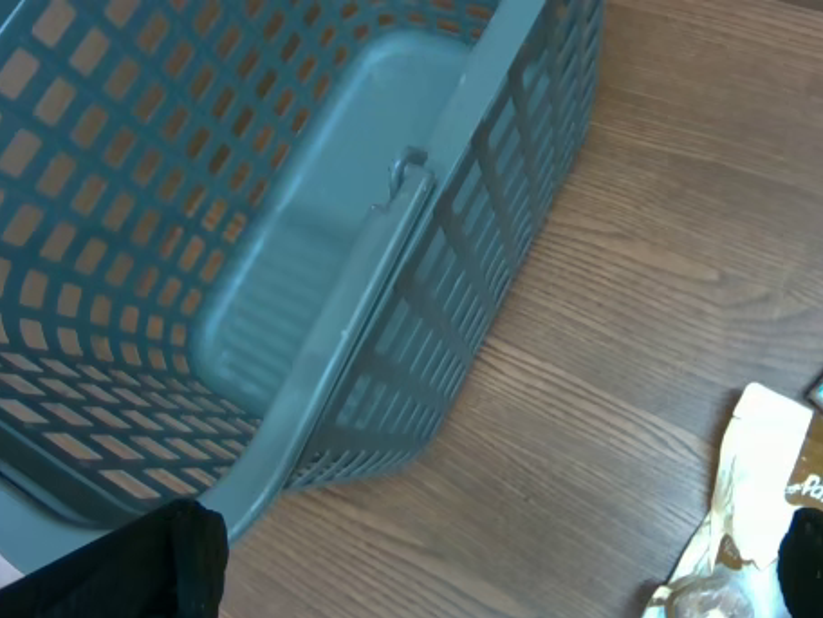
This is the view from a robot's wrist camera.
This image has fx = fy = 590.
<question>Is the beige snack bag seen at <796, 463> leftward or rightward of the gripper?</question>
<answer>Looks like right.</answer>
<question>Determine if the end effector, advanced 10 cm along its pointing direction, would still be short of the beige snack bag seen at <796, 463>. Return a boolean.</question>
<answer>True</answer>
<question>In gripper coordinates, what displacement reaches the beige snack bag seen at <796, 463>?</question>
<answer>It's 18.5 cm to the right, 16.1 cm down and 21.5 cm forward in the gripper's frame.</answer>
